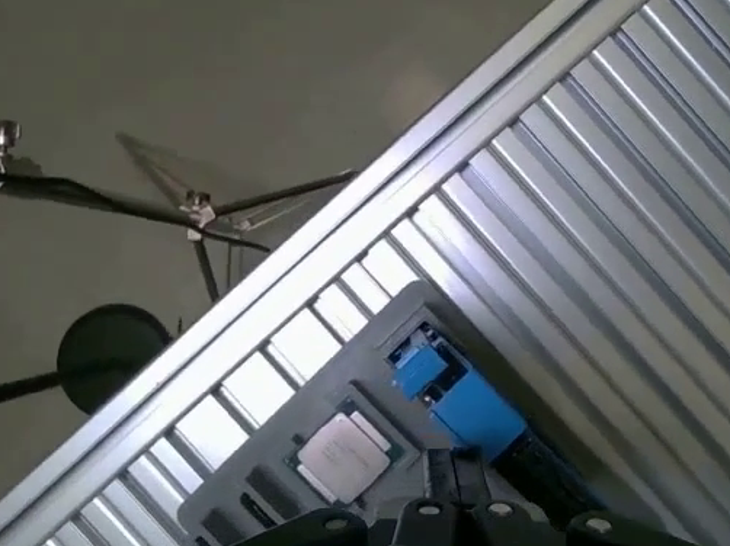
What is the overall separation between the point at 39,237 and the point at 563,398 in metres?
1.22

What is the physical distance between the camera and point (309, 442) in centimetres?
32.8

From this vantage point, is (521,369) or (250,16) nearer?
(521,369)

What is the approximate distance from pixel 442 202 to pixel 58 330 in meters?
1.12

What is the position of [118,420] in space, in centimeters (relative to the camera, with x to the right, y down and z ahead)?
(-15.0, 9.0, 35.6)

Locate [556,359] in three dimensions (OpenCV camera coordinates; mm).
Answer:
(115, 52, 338)

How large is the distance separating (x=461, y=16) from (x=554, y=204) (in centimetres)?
98.9

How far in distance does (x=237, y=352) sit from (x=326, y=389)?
0.197 feet

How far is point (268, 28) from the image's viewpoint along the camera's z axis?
4.084ft

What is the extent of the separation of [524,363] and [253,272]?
0.567 feet

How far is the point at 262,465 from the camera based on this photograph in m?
0.34

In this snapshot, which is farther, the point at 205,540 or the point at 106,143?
the point at 106,143

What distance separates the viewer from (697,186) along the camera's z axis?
1.109ft

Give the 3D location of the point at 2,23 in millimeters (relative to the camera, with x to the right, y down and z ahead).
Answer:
(-790, -543, 1320)

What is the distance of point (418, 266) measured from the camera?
350 mm

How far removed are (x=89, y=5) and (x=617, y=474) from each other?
1419 millimetres

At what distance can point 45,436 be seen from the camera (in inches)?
47.26

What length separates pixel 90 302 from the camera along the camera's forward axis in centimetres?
122.0

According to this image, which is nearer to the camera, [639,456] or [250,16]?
[639,456]

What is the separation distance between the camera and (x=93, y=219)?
1.24 meters

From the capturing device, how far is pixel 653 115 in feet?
1.13
